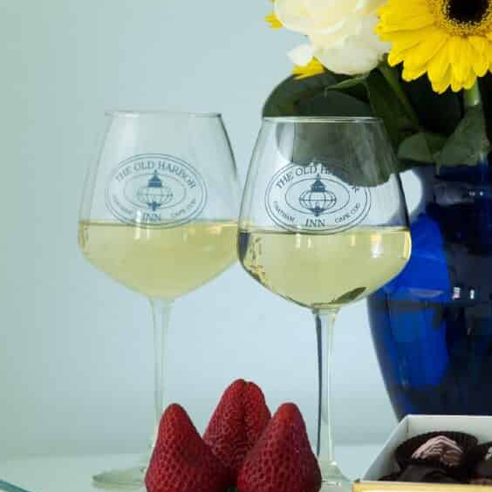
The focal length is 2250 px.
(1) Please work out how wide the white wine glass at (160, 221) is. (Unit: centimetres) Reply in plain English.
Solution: In reality, the white wine glass at (160, 221) is 9 centimetres wide.
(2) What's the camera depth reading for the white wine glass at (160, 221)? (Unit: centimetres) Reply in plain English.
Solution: Measured from the camera, the white wine glass at (160, 221) is 130 centimetres away.
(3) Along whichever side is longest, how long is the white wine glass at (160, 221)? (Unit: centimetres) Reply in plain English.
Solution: The length of the white wine glass at (160, 221) is about 22 centimetres.
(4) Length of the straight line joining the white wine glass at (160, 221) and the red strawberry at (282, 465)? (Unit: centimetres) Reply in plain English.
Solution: The real-world distance between the white wine glass at (160, 221) and the red strawberry at (282, 465) is approximately 21 centimetres.
